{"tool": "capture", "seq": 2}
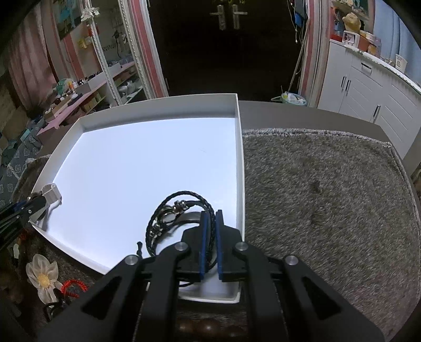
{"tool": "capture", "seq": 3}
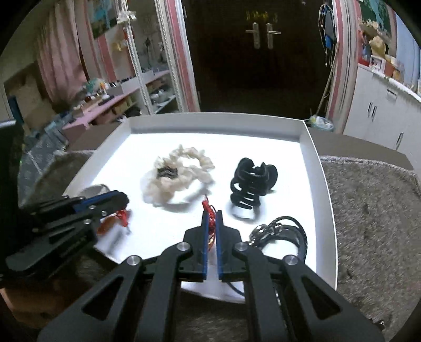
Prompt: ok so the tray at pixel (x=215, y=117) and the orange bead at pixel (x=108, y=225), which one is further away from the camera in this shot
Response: The tray.

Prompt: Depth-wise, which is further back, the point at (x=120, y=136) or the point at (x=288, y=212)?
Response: The point at (x=120, y=136).

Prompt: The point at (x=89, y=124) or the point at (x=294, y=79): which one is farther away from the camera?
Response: The point at (x=294, y=79).

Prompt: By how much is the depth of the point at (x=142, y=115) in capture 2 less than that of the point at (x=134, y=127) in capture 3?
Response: 54 mm.

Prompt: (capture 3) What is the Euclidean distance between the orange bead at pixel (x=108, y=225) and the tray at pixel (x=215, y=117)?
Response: 221 mm.

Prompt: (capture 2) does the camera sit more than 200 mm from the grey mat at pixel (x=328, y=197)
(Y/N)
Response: N.

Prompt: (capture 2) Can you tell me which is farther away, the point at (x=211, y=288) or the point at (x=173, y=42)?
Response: The point at (x=173, y=42).

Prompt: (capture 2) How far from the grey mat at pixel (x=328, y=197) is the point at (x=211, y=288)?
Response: 146 mm.

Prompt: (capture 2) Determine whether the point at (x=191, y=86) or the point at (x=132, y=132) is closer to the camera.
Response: The point at (x=132, y=132).

